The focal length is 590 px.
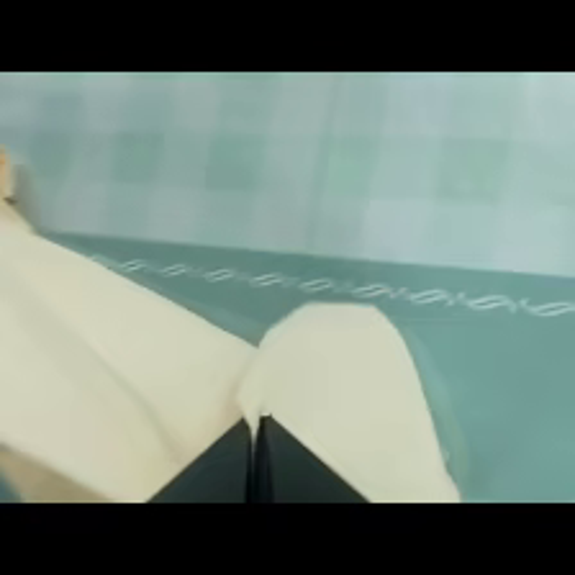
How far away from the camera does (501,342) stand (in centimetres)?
34.7

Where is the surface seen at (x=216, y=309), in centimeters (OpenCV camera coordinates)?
(-2.3, -0.7, 41.0)

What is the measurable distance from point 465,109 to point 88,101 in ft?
0.927

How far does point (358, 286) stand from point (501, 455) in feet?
0.430

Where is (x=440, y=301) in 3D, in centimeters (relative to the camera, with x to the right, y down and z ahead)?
(11.7, -1.1, 36.2)

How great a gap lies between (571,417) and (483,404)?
0.148 feet

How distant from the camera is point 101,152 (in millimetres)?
456

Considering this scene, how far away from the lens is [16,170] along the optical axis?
0.479m

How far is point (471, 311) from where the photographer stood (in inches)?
13.97

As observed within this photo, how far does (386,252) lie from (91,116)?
0.257 m

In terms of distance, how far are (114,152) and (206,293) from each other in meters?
0.138

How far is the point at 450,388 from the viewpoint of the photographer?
353 mm

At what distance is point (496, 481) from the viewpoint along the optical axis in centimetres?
34.0

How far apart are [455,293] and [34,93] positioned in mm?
369

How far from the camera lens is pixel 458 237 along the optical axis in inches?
14.24

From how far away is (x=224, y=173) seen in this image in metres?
0.420

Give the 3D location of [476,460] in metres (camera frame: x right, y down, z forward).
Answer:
(0.132, 0.083, 0.344)

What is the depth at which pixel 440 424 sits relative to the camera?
0.354 metres
